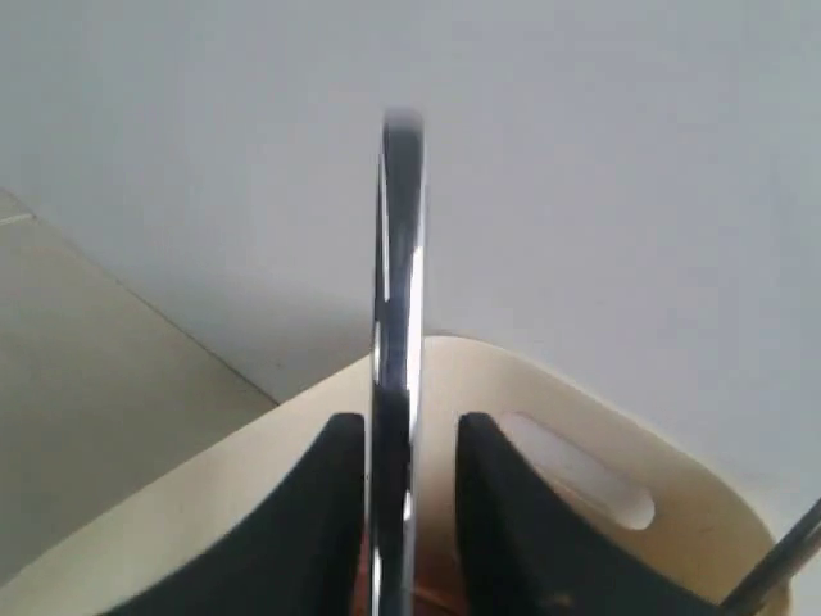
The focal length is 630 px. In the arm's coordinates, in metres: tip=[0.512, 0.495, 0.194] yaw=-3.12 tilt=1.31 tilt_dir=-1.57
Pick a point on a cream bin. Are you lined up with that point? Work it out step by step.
Cream bin: at (577, 425)
Going straight down, the gripper lands: below the picture
Error right in the picture ≈ 0.091 m
Error up in the picture ≈ 0.116 m
Picture right, in the arm's axes = (cos(yaw), sin(yaw)) = (cos(-3.12), sin(-3.12)) = (-1.000, -0.022)
Picture up, in the arm's axes = (-sin(yaw), cos(yaw)) = (0.022, -1.000)
Move = error right × picture right + error up × picture up = 0.091 × (-1.000, -0.022) + 0.116 × (0.022, -1.000) = (-0.088, -0.118) m
Goal = tip + move = (0.512, 0.495) + (-0.088, -0.118) = (0.424, 0.377) m
Distance to move = √((-0.088)² + (-0.118)²) = 0.147 m
Lined up (within 0.02 m)? 0.147 ≥ 0.02, so no
